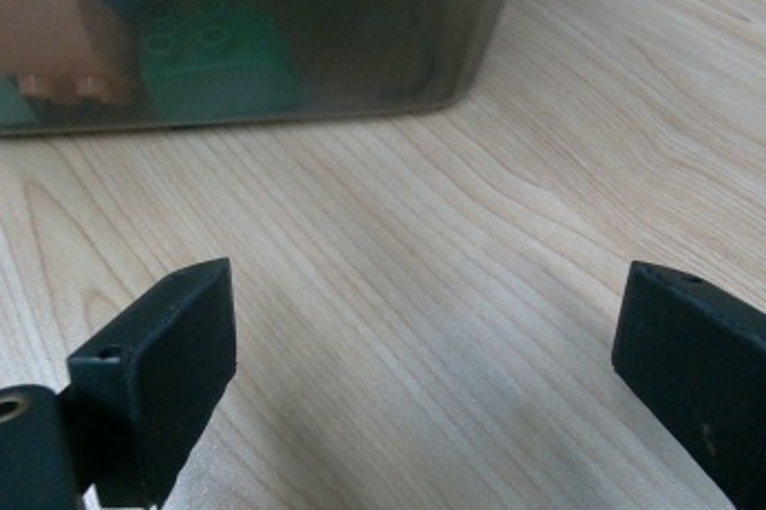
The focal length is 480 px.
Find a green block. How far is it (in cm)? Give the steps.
Pixel: (217, 71)
Edges: (143, 68), (283, 51)
Size in pixels = sqrt((283 - 143)^2 + (68 - 51)^2) = 141 px
True size ≈ 4.1 cm
Depth = focal length * true size / size in pixels = 480 * 4.1 / 141 = 14.0 cm
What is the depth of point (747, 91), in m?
0.189
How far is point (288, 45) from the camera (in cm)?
13.9
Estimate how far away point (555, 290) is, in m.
0.137
